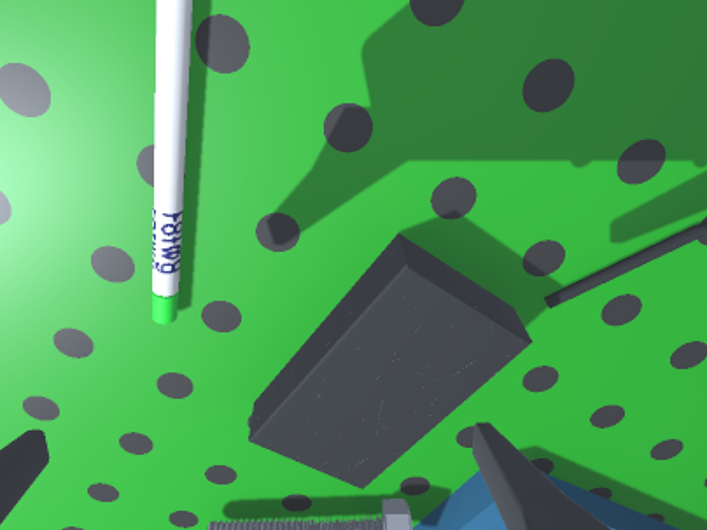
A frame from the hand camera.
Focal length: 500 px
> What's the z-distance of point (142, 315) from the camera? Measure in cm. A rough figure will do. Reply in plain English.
Point (142, 315) is at a depth of 18 centimeters.
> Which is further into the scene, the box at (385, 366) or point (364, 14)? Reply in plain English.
When the box at (385, 366) and point (364, 14) are compared by camera distance, the farther is the box at (385, 366).
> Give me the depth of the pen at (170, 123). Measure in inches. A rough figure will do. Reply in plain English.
The distance between the lens and the pen at (170, 123) is 5 inches.
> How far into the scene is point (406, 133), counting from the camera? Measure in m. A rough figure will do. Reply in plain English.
Seen from the camera, point (406, 133) lies at a depth of 0.15 meters.
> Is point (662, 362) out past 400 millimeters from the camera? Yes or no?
No.
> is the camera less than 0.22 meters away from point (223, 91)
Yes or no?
Yes.
